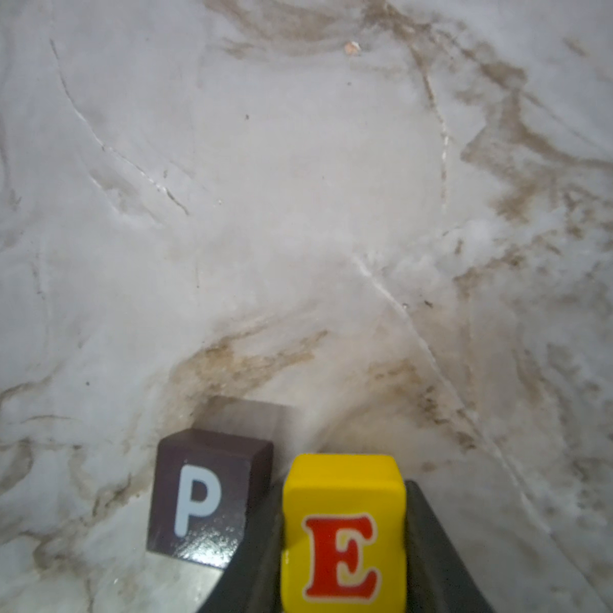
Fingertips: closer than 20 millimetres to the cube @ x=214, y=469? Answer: No
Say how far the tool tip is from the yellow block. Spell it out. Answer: Eighteen millimetres
